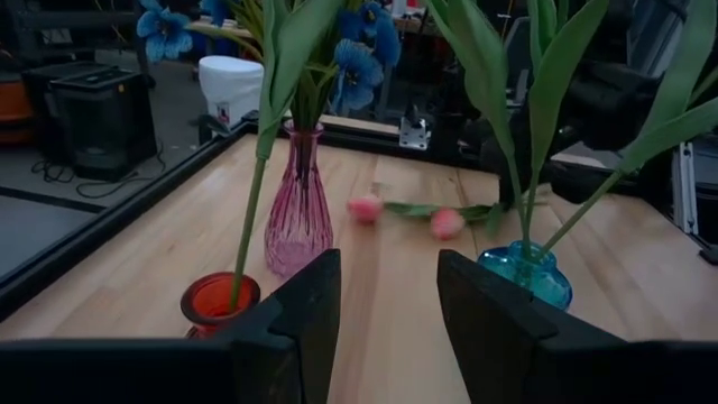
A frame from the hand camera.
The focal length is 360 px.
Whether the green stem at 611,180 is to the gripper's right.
Yes.
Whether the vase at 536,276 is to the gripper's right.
Yes.
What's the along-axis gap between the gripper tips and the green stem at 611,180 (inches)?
5.7
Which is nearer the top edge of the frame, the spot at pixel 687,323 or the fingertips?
The fingertips.
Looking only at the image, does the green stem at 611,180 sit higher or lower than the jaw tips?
Higher.
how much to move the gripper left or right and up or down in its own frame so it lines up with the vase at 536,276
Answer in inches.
right by 4.7 / down by 3.3
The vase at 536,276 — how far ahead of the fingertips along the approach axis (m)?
0.136
